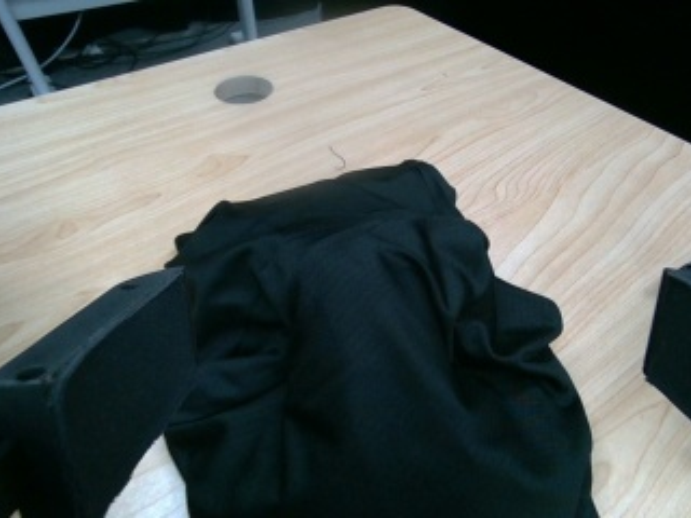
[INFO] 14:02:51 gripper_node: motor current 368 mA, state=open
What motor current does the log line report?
368 mA

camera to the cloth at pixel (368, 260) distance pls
Around 179 millimeters

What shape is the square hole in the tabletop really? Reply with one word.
Round

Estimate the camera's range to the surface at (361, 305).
Around 169 millimeters

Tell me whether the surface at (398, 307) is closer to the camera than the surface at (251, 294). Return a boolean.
True

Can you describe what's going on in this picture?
A crumpled piece of black fabric lies on a light wood-grain table, with dark gripper jaws at the left and right edges of the view. The table has a round hole near its far side. Behind it, some cables and pale metal legs can be seen at the top left.

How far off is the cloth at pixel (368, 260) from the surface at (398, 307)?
Around 22 millimeters

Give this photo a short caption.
Black fabric on a wooden table

